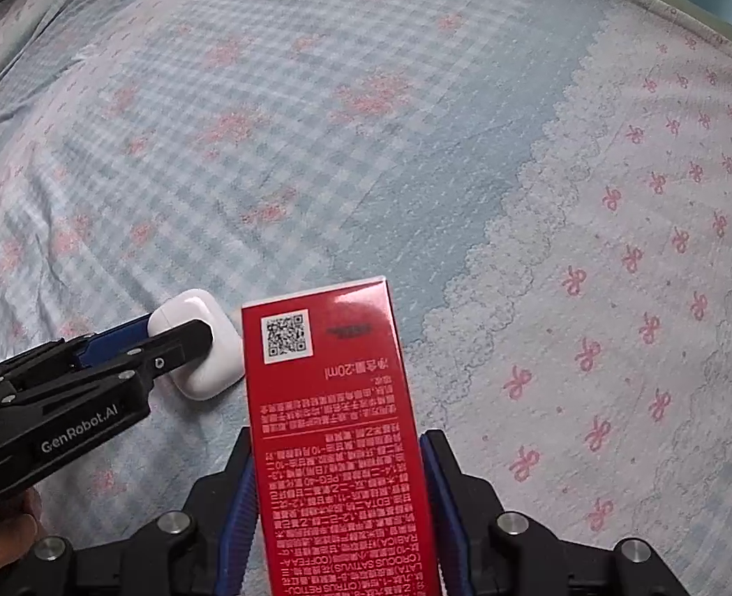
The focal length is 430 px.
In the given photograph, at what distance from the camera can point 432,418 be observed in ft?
0.648

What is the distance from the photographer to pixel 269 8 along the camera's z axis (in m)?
0.344

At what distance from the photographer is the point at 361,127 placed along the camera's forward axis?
0.868ft

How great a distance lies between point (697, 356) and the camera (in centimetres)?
17.4

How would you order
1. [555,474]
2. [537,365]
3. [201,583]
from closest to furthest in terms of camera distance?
[201,583]
[555,474]
[537,365]

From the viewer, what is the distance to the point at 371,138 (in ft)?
0.852

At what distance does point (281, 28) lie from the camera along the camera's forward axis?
1.071 feet

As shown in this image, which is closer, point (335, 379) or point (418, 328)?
point (335, 379)

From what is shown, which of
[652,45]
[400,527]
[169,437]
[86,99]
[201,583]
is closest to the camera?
[201,583]

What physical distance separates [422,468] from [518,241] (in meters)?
0.159

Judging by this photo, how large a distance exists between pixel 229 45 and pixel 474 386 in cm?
35.5

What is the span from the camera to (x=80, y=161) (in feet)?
1.070

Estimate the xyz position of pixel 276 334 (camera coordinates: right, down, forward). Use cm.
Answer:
(-2.3, 0.9, 10.9)

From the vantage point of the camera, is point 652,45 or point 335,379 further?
point 652,45

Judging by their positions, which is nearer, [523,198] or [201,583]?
[201,583]

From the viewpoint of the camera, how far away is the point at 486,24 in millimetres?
281

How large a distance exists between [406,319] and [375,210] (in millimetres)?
67

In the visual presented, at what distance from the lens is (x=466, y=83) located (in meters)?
0.262

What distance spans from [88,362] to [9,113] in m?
0.571

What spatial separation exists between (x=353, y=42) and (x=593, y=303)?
258mm

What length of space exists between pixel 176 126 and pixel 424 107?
0.197 m

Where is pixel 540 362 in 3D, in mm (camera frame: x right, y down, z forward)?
(85, 30, 195)

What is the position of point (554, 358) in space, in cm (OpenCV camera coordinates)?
(9.2, 2.8, 19.4)
